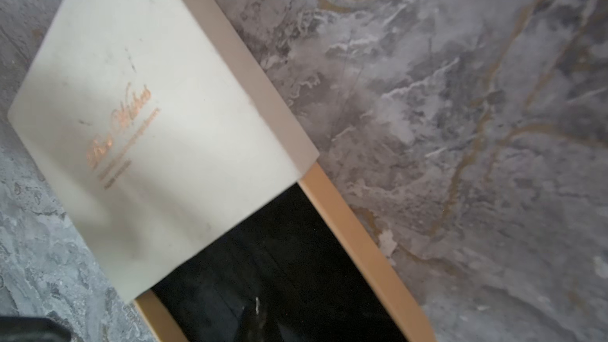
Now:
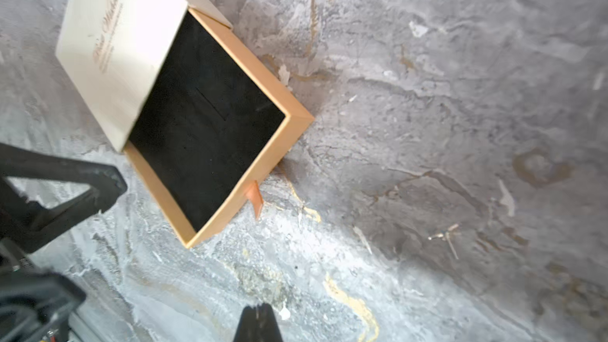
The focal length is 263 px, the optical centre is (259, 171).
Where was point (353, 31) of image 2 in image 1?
[509, 234]
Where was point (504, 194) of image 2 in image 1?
out of view
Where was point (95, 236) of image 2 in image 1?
[52, 313]
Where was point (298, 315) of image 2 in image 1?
out of view
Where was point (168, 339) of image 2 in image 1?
out of view
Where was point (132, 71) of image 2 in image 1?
[167, 216]
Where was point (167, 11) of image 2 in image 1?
[255, 166]
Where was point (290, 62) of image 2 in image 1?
[400, 232]
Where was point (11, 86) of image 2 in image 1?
out of view
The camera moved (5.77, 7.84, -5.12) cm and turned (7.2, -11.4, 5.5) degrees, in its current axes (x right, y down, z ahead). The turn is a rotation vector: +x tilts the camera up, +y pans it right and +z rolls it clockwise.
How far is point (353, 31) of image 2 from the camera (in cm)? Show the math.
In image 1: (509, 234)
Lens distortion: small, but non-square pixels can throw off triangulation
Depth by eye ≈ 11.7 cm
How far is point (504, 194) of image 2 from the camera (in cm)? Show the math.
In image 1: out of view, so can't triangulate
Depth by eye ≈ 9.8 cm
